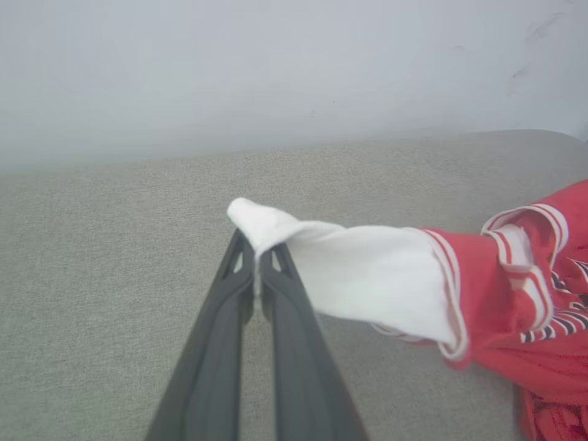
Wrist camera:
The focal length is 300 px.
(1) How far from the camera would you say the spot at pixel (160, 119) is? Use m. Reply in plain English.
Solution: It's roughly 0.496 meters from the lens.
(2) How far from the camera would you say the spot at pixel (410, 120) is? Use m. Reply in plain English.
Solution: It's roughly 0.678 meters from the lens.
(3) How far from the camera would you say the spot at pixel (125, 267) is? Use m. Reply in plain English.
Solution: It's roughly 0.260 meters from the lens.
(4) How far from the camera would you say the spot at pixel (473, 156) is? Use m. Reply in plain English.
Solution: It's roughly 0.454 meters from the lens.
(5) How far from the camera would you say the spot at pixel (397, 302) is? Use m. Reply in plain English.
Solution: It's roughly 0.121 meters from the lens.
